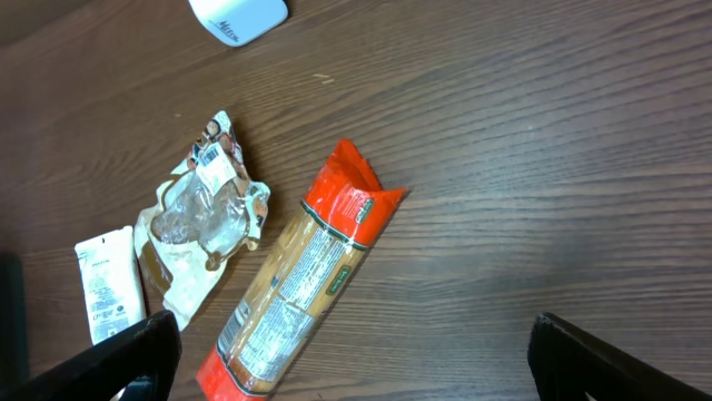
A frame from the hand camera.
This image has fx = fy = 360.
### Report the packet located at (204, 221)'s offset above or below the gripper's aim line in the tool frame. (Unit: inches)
down by 4.6

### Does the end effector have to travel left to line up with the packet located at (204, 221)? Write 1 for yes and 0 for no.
1

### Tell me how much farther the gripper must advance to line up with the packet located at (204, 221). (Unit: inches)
11.1

